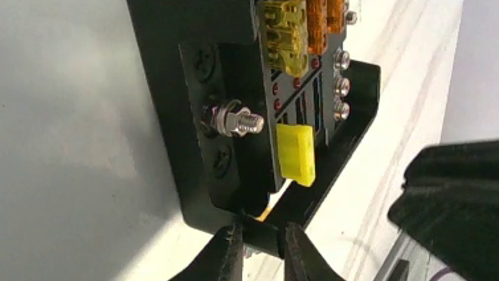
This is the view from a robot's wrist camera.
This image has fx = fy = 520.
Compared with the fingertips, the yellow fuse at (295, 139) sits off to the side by 0.016 meters right.
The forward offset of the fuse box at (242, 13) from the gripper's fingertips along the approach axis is 0.007 meters.
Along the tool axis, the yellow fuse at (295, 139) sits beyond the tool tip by 0.016 meters.
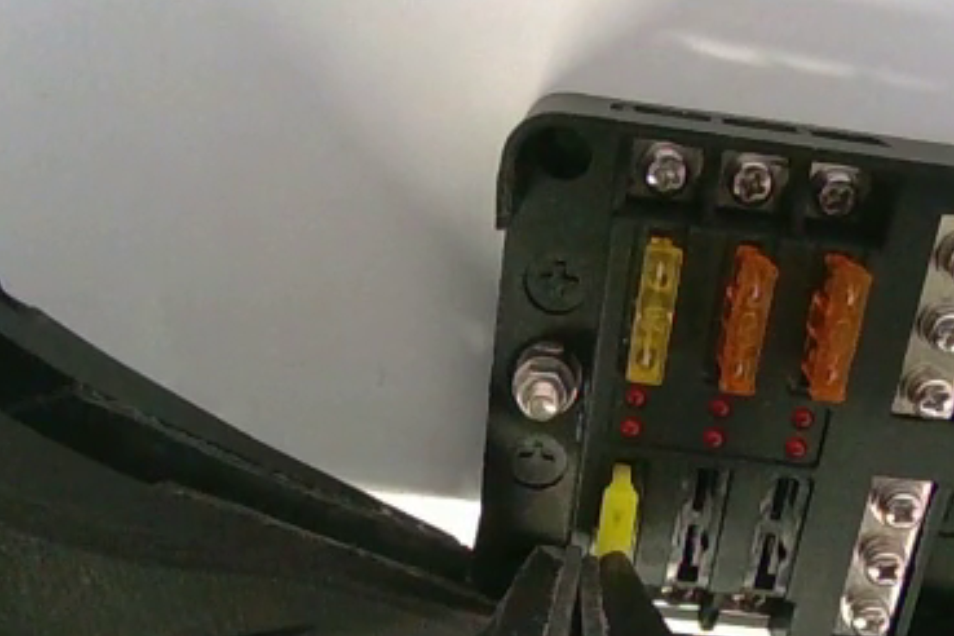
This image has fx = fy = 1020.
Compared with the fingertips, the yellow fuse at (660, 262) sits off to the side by 0.014 meters right.
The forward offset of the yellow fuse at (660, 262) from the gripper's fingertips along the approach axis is 0.024 meters.
